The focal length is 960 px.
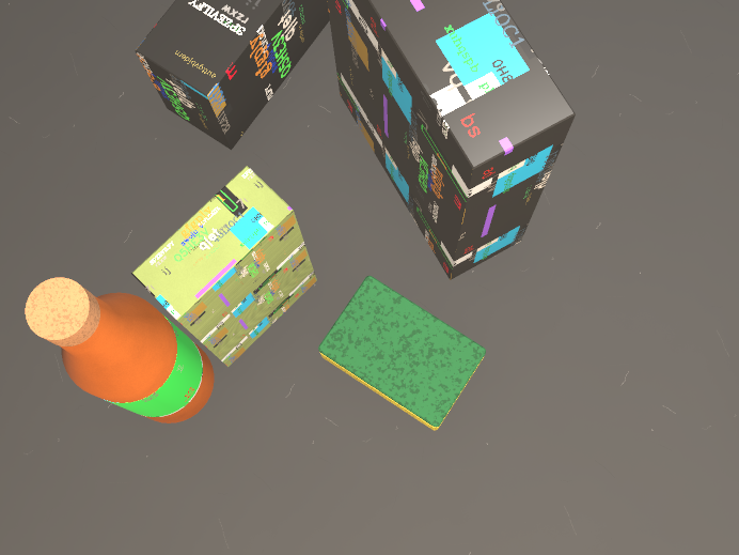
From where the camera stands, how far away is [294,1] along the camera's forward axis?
0.66m

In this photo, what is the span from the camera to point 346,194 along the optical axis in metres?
0.70

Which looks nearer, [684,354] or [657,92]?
[684,354]

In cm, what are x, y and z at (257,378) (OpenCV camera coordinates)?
(-7.8, 7.0, 67.2)

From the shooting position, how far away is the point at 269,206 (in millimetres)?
533

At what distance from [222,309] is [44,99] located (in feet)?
0.90

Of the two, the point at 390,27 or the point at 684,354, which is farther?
the point at 684,354

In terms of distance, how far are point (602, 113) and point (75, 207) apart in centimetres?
39.7

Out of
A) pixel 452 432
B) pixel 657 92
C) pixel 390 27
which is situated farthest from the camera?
pixel 657 92

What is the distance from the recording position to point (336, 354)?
0.65 meters

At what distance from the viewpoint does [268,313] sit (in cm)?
65.2

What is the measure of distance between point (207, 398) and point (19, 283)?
0.16m

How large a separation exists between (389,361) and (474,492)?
0.11 metres

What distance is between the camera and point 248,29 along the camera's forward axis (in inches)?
25.07

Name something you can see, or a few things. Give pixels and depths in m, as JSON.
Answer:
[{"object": "sponge", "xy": [402, 352], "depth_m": 0.645}, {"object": "box", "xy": [446, 99], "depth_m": 0.479}, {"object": "bottle", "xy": [123, 350], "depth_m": 0.504}]

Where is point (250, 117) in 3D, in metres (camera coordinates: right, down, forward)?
(-0.088, -0.118, 0.710)

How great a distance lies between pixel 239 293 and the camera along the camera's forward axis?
57.0cm

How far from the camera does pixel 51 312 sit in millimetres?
449
